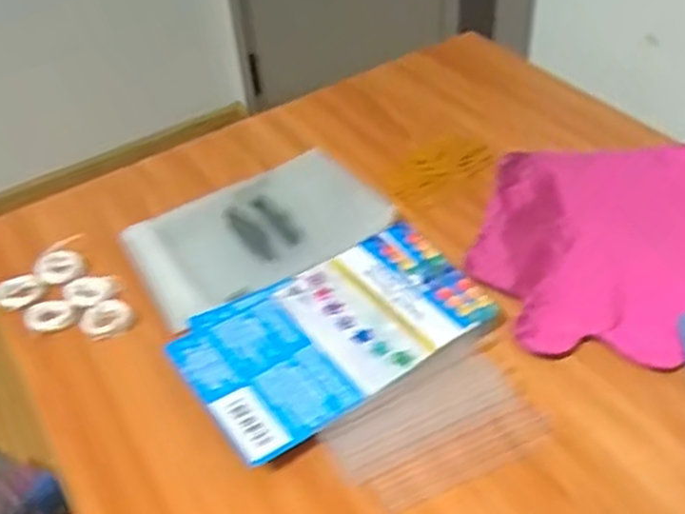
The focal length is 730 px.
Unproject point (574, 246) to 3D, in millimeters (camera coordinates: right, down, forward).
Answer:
(176, -8, 554)

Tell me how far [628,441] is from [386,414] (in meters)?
0.144

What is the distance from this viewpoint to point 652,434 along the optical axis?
43.7cm

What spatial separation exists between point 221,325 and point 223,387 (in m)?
0.057

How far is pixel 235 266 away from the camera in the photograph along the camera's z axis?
57.0 cm

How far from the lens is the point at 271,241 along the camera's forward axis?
1.905 ft

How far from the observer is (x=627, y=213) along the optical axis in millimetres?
564

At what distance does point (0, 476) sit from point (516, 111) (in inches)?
40.75

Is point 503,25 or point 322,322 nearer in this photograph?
point 322,322

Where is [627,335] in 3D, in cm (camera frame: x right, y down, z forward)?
(19.1, 5.3, 48.9)

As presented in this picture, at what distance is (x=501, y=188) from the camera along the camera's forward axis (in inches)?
23.81

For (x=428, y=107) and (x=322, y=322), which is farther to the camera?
(x=428, y=107)

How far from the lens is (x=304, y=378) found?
46.6cm

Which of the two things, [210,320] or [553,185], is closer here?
[210,320]

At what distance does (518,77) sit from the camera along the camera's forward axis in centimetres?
73.9

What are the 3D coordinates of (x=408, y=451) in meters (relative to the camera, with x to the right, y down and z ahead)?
(0.039, 0.115, 0.433)

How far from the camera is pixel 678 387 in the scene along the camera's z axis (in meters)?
0.459

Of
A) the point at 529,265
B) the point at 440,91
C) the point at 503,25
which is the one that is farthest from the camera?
the point at 503,25

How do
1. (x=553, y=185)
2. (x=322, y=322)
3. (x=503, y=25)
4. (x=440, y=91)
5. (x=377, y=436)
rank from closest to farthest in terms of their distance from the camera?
(x=377, y=436) < (x=322, y=322) < (x=553, y=185) < (x=440, y=91) < (x=503, y=25)

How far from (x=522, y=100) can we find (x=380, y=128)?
0.491ft

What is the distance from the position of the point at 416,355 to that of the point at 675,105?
2.775 feet

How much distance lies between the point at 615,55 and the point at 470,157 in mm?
562

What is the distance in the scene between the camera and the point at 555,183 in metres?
0.607
